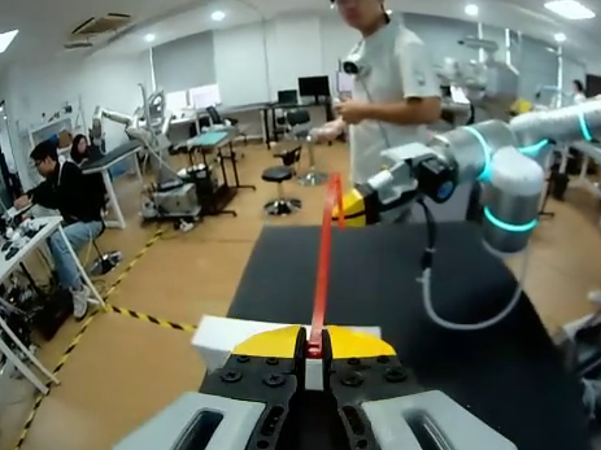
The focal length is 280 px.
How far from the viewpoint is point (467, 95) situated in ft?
6.571

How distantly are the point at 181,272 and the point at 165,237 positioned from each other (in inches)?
25.26

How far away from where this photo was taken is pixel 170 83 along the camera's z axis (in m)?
4.860

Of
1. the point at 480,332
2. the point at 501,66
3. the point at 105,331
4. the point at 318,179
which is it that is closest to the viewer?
the point at 480,332

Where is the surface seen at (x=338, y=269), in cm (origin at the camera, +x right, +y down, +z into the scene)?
(9.1, 10.9, 66.5)

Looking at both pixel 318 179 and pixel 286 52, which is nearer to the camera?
pixel 318 179

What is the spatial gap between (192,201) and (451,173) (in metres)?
2.558

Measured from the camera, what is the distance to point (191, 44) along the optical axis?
172.25 inches

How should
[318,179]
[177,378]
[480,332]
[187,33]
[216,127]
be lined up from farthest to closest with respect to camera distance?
[187,33]
[318,179]
[216,127]
[177,378]
[480,332]

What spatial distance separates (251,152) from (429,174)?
4.447 m

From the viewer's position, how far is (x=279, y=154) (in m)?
3.916

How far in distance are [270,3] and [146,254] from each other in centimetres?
390.8

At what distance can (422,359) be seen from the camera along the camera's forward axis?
0.417 metres

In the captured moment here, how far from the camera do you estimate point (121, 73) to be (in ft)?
12.973

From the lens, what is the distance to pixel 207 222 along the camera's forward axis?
8.372 feet

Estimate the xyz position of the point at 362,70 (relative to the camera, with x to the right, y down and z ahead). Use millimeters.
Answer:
(205, -520, 805)

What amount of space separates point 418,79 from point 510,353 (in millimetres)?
734

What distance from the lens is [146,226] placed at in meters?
2.598

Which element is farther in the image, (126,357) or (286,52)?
(286,52)

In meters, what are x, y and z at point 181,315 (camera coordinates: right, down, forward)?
(-0.748, 0.572, 1.541)

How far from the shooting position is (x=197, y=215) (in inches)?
104.14

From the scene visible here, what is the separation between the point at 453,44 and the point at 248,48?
12.773 ft

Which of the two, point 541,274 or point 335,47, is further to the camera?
point 335,47
